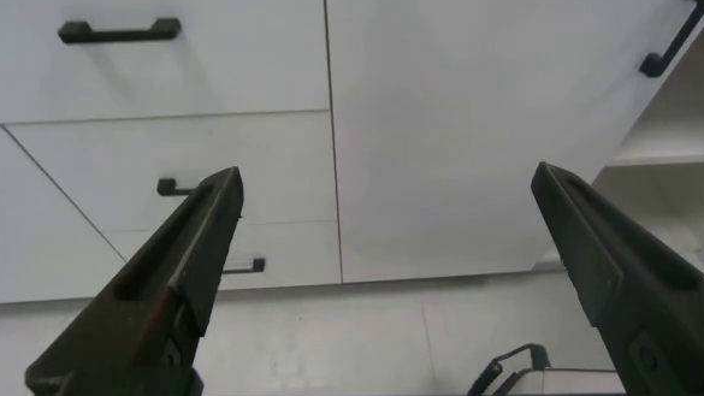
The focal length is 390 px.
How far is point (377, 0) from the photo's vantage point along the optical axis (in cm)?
35.1

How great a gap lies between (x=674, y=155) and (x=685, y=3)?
0.326 m

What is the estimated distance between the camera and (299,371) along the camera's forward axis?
31.20 inches

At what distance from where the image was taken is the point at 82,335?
0.071 metres

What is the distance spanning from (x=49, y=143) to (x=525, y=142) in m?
0.572

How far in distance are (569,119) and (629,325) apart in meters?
0.474

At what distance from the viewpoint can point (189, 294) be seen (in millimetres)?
86

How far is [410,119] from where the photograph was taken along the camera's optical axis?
46.5 centimetres

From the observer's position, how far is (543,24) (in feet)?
1.250

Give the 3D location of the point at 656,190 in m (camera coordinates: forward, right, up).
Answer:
(0.889, 0.700, 0.017)

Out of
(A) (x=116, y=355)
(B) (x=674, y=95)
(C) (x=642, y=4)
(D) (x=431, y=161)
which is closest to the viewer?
(A) (x=116, y=355)

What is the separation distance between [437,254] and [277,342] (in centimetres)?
38.0

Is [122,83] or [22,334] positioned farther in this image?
[22,334]

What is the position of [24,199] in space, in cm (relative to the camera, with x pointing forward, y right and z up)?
(52.0, -42.6, -0.2)

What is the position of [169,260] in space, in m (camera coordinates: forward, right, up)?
(0.089, -0.041, -0.014)

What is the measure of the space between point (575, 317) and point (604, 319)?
90.9cm

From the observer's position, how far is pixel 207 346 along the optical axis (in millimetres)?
816

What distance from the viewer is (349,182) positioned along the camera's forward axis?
547 millimetres

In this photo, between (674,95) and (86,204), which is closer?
(86,204)

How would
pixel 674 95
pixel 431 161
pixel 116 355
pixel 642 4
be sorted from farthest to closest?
pixel 674 95 > pixel 431 161 > pixel 642 4 > pixel 116 355

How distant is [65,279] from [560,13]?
82.8 centimetres

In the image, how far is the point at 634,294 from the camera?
0.268 ft

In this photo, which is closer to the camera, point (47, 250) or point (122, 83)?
point (122, 83)
